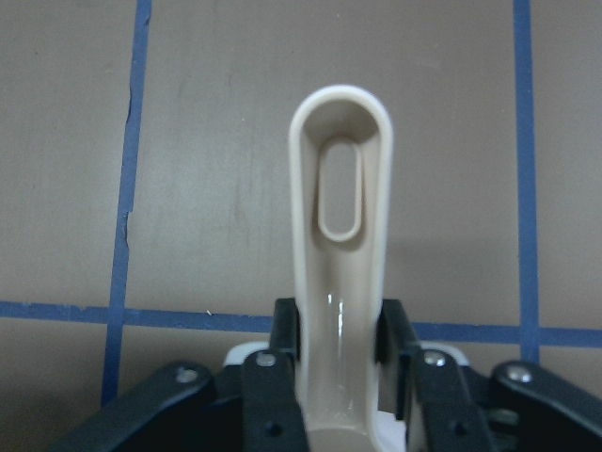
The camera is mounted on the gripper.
Calculate the distance from the surface at <50, 203> to the surface at <47, 172>. 1 inch
Measured from the camera, is the surface at <335, 403> farther than the surface at <50, 203>? Write 1 for yes and 0 for no. 0
What is the depth value of the surface at <47, 172>? 11 inches
Find the depth of the surface at <407, 50>. 11 inches
Straight-line distance, the surface at <117, 233> to the surface at <28, 39>? 7 inches
What distance is the surface at <117, 233> from the camera at? 11 inches
